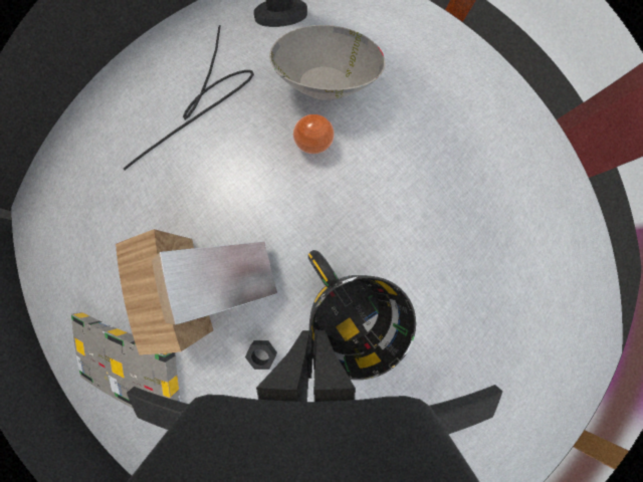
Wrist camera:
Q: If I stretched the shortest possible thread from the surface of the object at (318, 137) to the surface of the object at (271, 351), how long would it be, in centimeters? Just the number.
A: 18
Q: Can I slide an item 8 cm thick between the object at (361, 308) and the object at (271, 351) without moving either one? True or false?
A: false
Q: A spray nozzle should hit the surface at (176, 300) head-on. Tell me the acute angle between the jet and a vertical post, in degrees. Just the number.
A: 50
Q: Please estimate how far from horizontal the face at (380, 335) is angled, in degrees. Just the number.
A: 85
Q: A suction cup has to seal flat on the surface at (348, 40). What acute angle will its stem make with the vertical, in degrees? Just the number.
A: 63
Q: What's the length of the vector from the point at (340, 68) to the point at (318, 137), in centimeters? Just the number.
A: 13
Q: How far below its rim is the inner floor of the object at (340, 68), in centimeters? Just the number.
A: 5
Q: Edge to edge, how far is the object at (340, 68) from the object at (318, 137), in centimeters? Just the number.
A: 2
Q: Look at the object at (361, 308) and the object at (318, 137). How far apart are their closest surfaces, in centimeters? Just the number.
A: 10
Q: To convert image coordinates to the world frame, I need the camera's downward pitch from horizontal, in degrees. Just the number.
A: 83
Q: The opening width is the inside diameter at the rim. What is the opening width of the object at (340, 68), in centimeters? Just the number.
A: 12
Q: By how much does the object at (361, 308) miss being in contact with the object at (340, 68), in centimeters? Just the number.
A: 14
